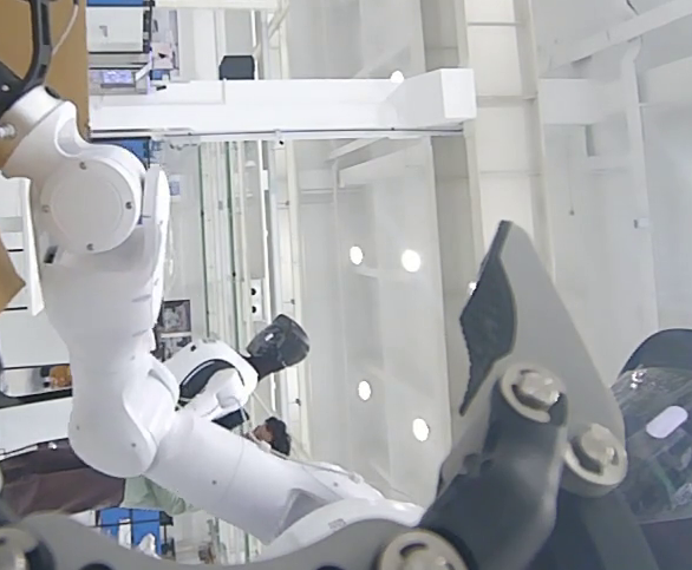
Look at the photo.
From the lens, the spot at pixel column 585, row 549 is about 0.09m away.
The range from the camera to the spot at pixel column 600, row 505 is 0.09m.
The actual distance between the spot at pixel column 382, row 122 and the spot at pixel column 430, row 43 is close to 0.91m.
